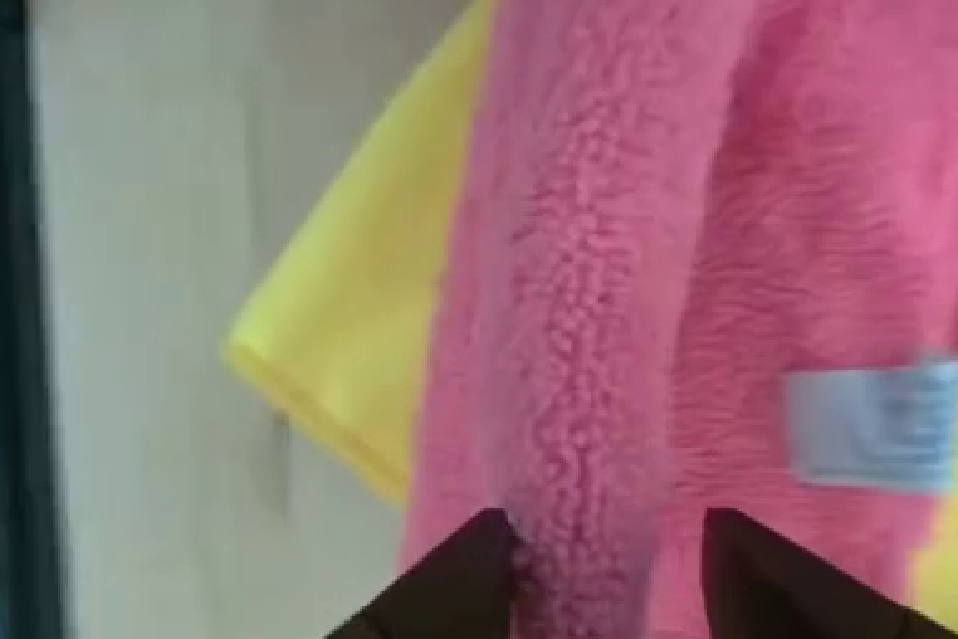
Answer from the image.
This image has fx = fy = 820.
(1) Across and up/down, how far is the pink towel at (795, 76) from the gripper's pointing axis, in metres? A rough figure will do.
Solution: Right 0.03 m, then up 0.06 m.
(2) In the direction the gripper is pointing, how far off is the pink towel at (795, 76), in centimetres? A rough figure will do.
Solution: Roughly 4 cm.
